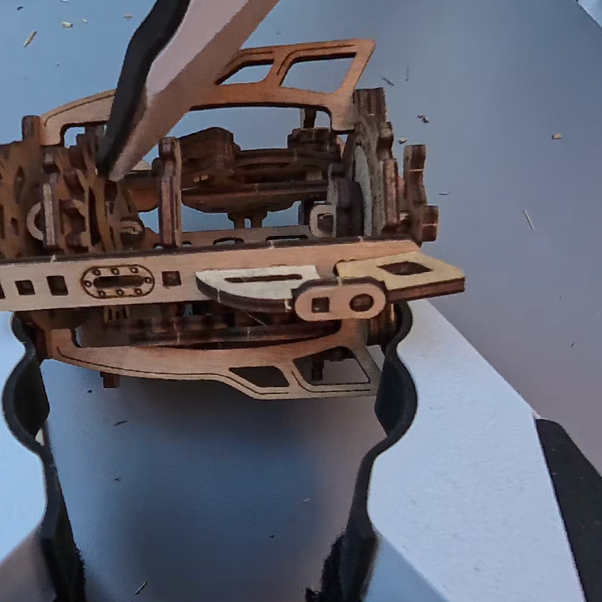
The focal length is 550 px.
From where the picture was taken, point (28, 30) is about 207 mm away.
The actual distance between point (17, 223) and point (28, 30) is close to 147 mm.
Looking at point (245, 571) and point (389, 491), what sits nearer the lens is point (389, 491).
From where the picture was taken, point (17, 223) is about 103 mm away.
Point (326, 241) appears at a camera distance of 99 mm.
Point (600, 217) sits 203 mm from the camera.
